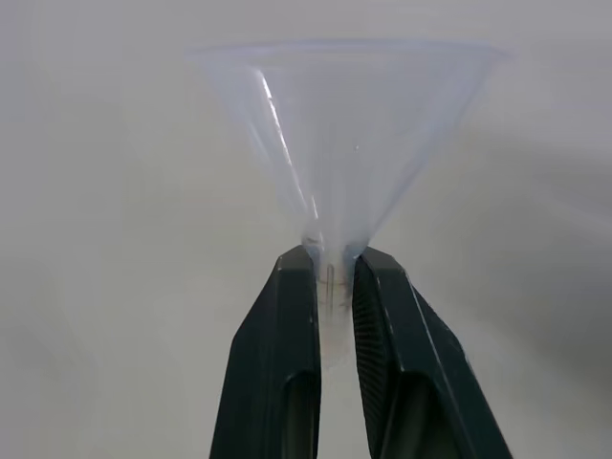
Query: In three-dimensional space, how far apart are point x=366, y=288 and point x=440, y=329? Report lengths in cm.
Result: About 1.6 centimeters
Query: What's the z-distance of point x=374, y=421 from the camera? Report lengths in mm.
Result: About 69 millimeters
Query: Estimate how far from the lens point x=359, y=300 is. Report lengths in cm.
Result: About 8.1 centimeters
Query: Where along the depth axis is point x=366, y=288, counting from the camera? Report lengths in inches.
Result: About 3.0 inches
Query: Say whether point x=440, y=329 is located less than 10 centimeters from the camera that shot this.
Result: Yes
